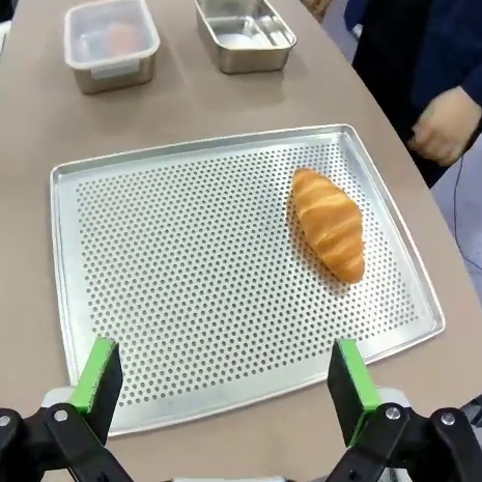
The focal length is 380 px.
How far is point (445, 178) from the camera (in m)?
1.67
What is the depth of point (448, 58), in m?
0.49
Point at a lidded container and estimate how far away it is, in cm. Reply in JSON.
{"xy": [111, 41], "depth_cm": 49.4}
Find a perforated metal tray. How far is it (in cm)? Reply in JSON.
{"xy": [183, 285], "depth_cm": 38.1}
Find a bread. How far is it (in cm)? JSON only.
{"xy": [328, 223], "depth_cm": 38.2}
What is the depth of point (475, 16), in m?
0.39
